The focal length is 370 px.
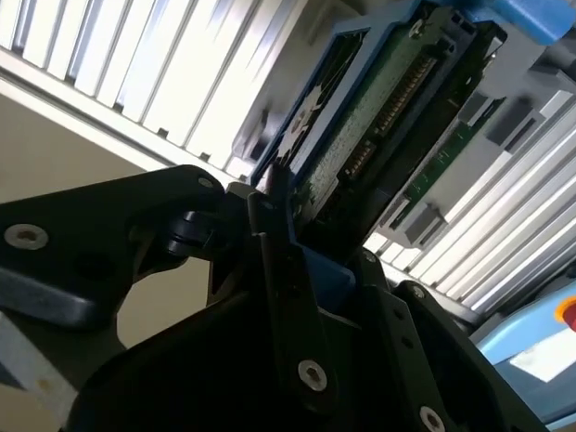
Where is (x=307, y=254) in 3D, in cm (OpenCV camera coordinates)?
(0.6, 1.2, 11.4)

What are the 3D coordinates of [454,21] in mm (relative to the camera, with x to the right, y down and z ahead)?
(49, -56, 106)

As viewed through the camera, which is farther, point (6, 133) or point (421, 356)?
point (6, 133)

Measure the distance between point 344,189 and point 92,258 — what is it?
79 millimetres

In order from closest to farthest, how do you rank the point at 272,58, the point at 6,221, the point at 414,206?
the point at 6,221 < the point at 272,58 < the point at 414,206

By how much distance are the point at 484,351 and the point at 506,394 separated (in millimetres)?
353

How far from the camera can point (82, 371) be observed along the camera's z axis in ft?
0.197

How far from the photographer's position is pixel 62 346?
0.062 m

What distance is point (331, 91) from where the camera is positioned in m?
0.168

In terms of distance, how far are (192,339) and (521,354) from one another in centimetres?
44.4

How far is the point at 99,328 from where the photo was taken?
6.7cm

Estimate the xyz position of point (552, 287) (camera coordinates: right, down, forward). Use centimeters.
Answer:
(26.9, 7.3, 37.1)

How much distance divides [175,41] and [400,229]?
25.2 centimetres

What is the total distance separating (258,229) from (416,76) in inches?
2.58

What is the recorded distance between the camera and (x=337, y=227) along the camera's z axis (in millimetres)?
125

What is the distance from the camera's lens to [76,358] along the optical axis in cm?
6.2

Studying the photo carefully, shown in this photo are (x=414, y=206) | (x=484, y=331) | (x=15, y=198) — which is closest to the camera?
(x=414, y=206)

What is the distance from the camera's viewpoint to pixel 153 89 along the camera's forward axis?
0.299m

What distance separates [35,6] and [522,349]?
1.777 feet

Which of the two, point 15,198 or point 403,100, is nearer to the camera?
point 403,100

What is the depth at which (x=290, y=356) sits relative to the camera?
0.221 ft

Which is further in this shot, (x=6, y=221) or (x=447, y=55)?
(x=447, y=55)

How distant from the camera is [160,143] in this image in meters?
0.321
